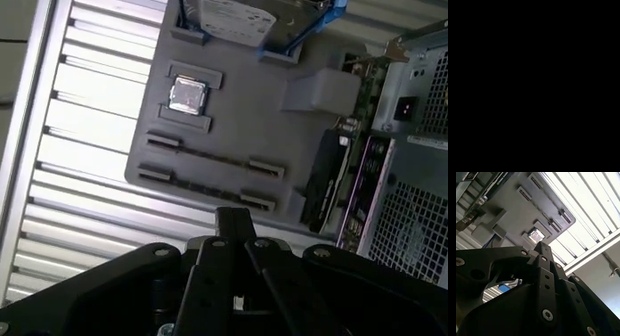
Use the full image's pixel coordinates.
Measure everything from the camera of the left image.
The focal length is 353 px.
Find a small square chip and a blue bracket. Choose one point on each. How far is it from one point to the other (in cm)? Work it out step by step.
Small square chip: pixel (187, 96), depth: about 35.6 cm
Blue bracket: pixel (336, 6), depth: about 21.2 cm
Gap across the image: about 10.7 cm
Depth gap = 35.6 - 21.2 = 14.4 cm
Straight-line distance = sqrt(gap across the image^2 + depth gap^2) = sqrt(10.7^2 + 14.4^2) = 17.9 cm
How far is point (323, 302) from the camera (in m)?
0.080
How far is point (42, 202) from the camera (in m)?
0.381
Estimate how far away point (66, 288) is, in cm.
9.1
